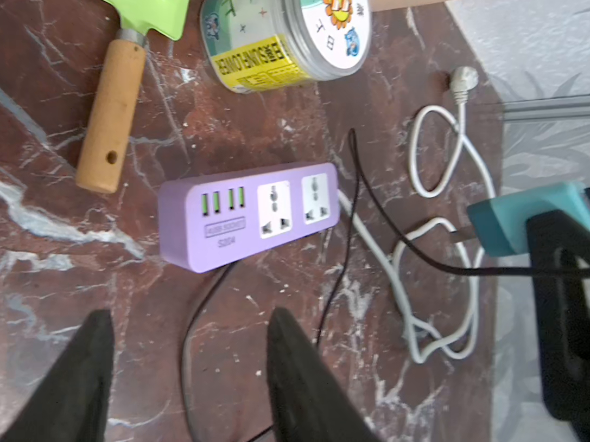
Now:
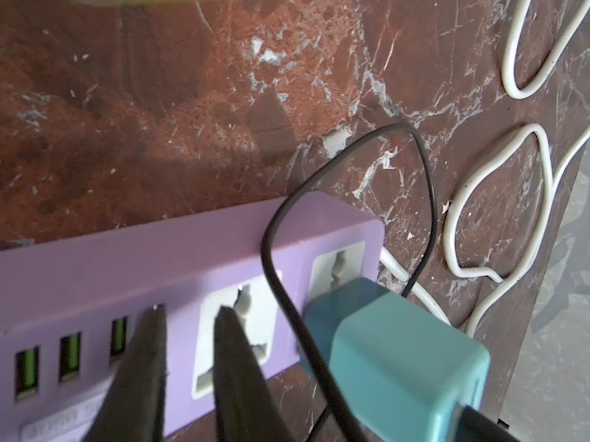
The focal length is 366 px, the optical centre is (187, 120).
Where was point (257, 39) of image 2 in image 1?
[283, 120]
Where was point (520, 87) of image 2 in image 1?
[427, 190]
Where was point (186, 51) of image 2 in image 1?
[258, 117]
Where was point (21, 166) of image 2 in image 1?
[206, 143]
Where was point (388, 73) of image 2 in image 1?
[342, 154]
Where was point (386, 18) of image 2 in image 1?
[338, 125]
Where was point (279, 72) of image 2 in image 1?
[292, 136]
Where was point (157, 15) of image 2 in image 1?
[250, 100]
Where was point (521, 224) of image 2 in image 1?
[455, 306]
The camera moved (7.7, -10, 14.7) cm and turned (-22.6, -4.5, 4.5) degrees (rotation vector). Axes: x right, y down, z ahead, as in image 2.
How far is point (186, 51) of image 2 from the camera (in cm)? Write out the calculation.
In image 1: (258, 117)
Lens distortion: small
Without the rotation = (258, 117) rotated by (22.6, 4.5, -4.5) degrees = (290, -45)
Parallax in x = 290 - 186 = 104 px
Pixels from centre = 290 - 187 = 103 px
Depth = (focal length * move right - pixels from centre * move ahead) / parallax = (366 * 7.7 - 103 * 14.7) / 104 = (2818.2 - 1514.1) / 104 = 1304.1 / 104 = 12.5 cm
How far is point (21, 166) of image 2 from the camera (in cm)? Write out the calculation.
In image 1: (206, 143)
Lens distortion: small
Without the rotation = (206, 143) rotated by (22.6, 4.5, -4.5) degrees = (233, -9)
Parallax in x = 233 - 21 = 212 px
Pixels from centre = 233 - 187 = 46 px
Depth = (focal length * move right - pixels from centre * move ahead) / parallax = (366 * 7.7 - 46 * 14.7) / 212 = (2818.2 - 676.2) / 212 = 2142 / 212 = 10.1 cm
